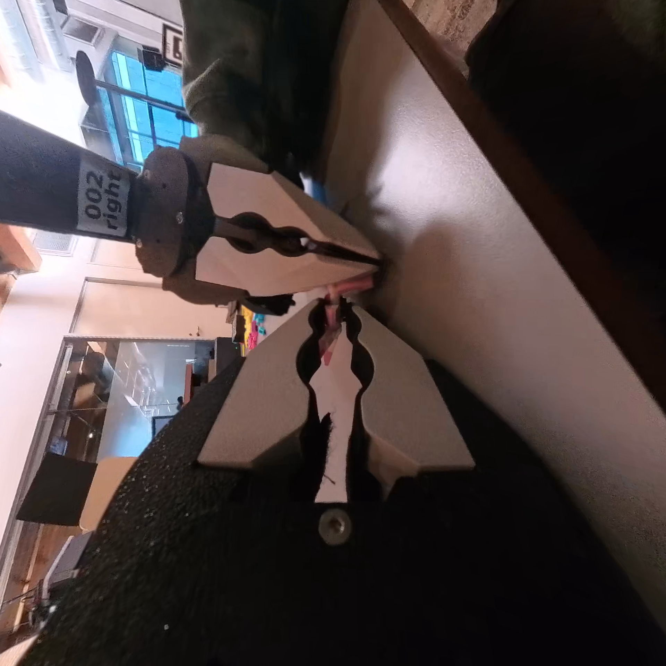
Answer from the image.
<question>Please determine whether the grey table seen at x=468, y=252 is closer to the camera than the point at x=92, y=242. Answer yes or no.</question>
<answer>yes</answer>
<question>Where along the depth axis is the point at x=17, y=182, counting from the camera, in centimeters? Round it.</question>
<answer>12 centimeters</answer>
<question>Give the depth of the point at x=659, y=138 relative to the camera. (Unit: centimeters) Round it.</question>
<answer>7 centimeters</answer>
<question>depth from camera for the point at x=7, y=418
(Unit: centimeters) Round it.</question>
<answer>299 centimeters</answer>
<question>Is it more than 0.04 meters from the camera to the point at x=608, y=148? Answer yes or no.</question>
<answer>yes</answer>
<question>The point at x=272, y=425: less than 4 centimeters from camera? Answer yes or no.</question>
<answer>no</answer>
